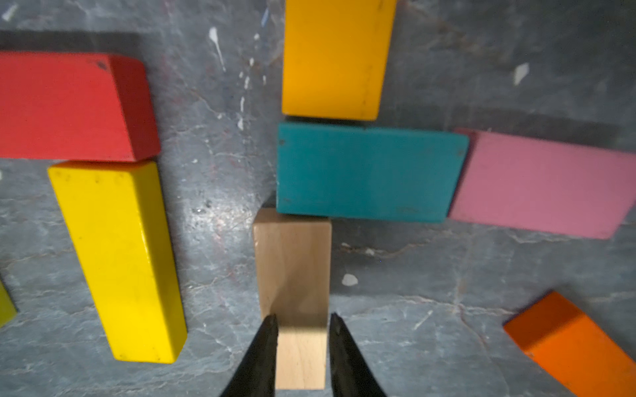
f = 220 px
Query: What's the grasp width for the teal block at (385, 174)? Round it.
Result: 1 inch
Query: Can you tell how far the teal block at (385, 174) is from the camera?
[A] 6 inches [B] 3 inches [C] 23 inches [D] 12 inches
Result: B
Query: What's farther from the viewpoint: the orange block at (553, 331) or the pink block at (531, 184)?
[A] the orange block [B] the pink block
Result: A
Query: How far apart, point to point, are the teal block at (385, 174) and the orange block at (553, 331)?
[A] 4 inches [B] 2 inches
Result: A
